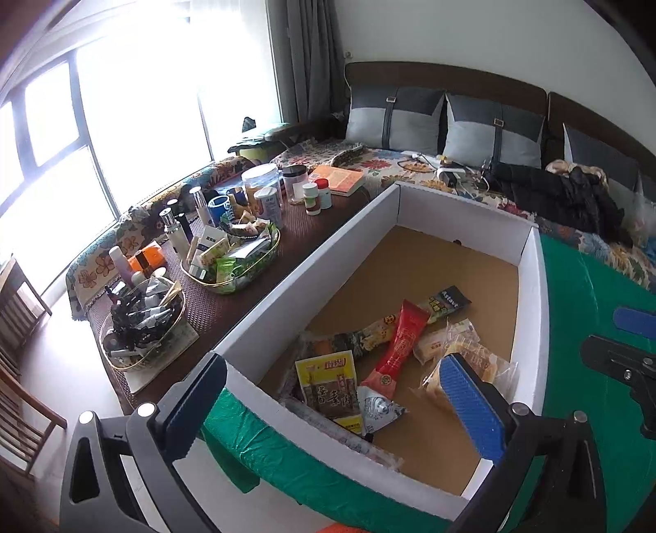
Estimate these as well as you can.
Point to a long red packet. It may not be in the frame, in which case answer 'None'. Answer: (400, 345)
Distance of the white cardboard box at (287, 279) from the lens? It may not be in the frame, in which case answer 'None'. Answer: 30.4 cm.
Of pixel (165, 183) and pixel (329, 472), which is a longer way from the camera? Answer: Pixel (165, 183).
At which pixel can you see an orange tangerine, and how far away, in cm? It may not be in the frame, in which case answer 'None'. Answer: None
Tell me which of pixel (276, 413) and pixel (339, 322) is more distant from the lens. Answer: Pixel (339, 322).
